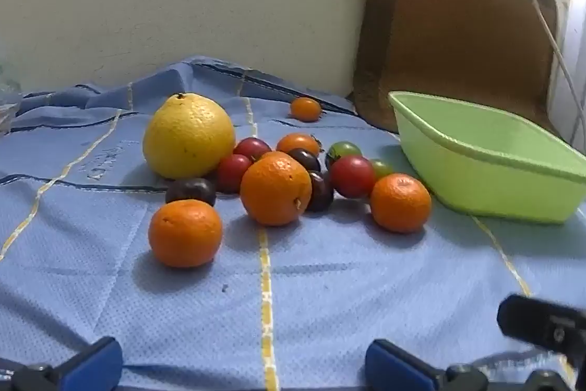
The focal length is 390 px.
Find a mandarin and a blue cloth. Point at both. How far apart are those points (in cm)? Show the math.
Mandarin: pixel (184, 233), depth ≈ 17.9 cm
Blue cloth: pixel (31, 260), depth ≈ 19.2 cm
Difference across the image ≈ 9.2 cm
Depth difference = 19.2 - 17.9 = 1.3 cm
Total distance = √(difference across the image² + depth difference²) = √(9.2² + 1.3²) = 9.3 cm
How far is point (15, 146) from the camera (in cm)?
33.9
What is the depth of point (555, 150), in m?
0.276
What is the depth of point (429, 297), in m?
0.180
